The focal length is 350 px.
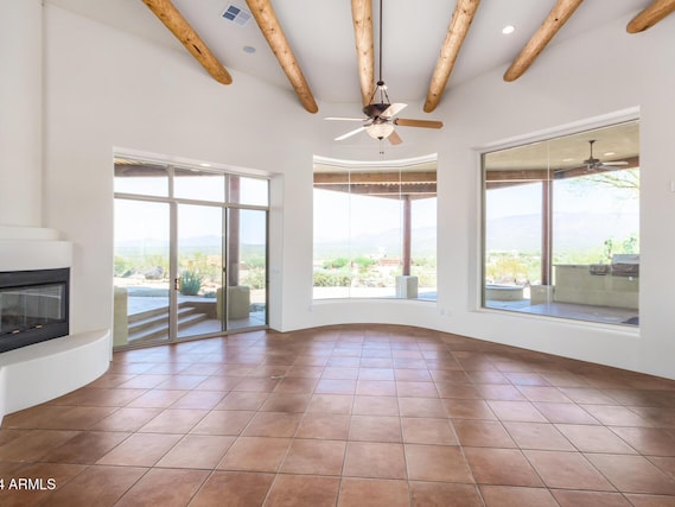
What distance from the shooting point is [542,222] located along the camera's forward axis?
524cm

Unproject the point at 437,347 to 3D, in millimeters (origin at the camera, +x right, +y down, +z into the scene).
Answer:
(1509, 1411, 5288)

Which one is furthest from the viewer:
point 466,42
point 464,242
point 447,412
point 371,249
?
point 371,249

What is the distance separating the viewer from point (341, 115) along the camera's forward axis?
6.62m

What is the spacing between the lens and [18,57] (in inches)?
153

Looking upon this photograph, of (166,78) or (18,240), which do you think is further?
(166,78)

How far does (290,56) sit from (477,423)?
15.8 ft

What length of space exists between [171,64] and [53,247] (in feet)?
9.50

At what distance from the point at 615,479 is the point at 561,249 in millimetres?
3504

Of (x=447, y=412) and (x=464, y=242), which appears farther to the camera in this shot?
(x=464, y=242)

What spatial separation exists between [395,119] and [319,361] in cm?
320

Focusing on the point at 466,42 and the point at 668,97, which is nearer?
the point at 668,97

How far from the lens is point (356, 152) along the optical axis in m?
6.79

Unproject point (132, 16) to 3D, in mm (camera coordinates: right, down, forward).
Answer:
(-2483, -2882, 4411)

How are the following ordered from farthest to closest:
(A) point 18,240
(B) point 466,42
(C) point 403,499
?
1. (B) point 466,42
2. (A) point 18,240
3. (C) point 403,499

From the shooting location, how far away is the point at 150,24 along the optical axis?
4590 millimetres

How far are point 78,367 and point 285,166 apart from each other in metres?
4.03

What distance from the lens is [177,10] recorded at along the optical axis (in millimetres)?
4103

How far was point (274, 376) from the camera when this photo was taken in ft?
13.4

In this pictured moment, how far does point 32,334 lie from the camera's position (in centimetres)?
399

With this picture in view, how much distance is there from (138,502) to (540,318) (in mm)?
5169

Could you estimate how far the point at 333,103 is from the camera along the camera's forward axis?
6609 millimetres

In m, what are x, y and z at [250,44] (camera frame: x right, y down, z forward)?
(-1.17, -2.85, 4.89)
